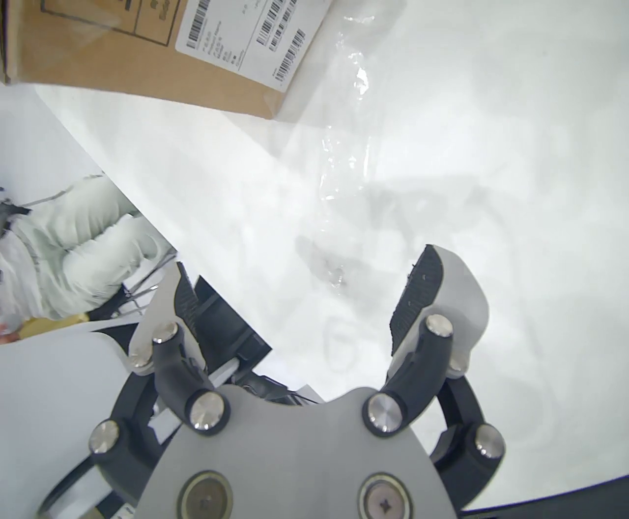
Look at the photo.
For this image, determine the depth of the spot at 444,151.
=> 14.9 cm
Find the distance between the spot at 512,478 and the camera.
=> 19.5 cm
How much deeper does the spot at 294,220 sit in the image than the spot at 465,434?
=> 15.9 cm
I'd like the distance from the camera to the spot at 274,247.
=> 24.2 cm
Distance between the spot at 477,185 and the spot at 274,247 please
=> 17.8 cm
